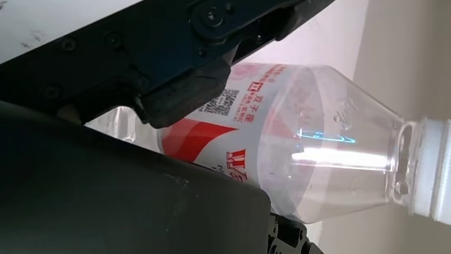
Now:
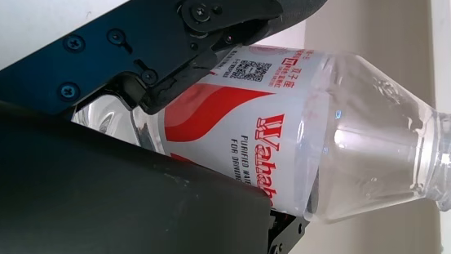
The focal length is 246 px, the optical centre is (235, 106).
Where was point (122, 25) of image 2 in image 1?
on the gripper
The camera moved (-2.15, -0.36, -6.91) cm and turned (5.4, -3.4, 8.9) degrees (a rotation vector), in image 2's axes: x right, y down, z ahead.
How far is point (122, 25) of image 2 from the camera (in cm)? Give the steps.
Match in image 1: it moves with the camera, so can't triangulate
Estimated depth: about 6.5 cm
